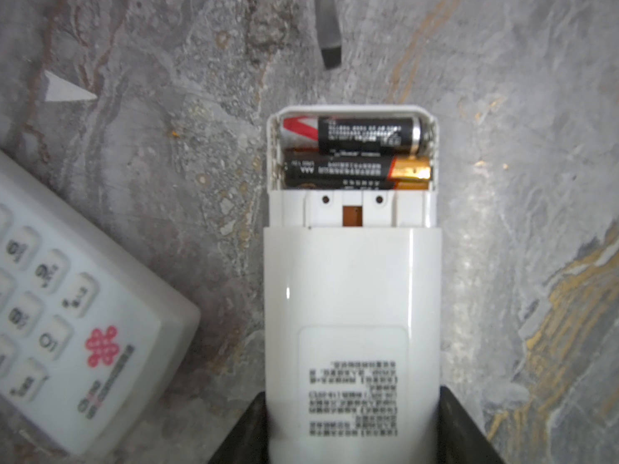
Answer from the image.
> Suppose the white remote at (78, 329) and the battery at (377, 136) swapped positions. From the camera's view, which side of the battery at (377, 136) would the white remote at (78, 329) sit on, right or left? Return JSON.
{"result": "right"}
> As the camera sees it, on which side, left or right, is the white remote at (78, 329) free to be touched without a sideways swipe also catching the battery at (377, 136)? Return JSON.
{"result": "left"}
